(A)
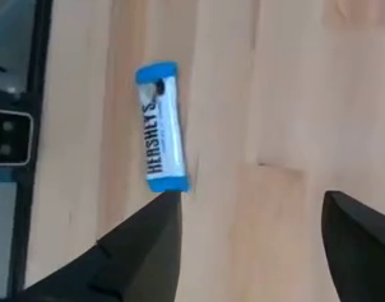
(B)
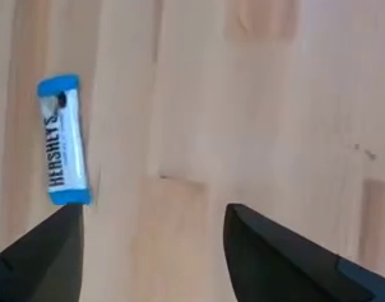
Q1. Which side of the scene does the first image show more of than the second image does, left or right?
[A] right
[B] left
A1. [B] left

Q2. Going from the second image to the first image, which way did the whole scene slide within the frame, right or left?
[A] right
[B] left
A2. [A] right

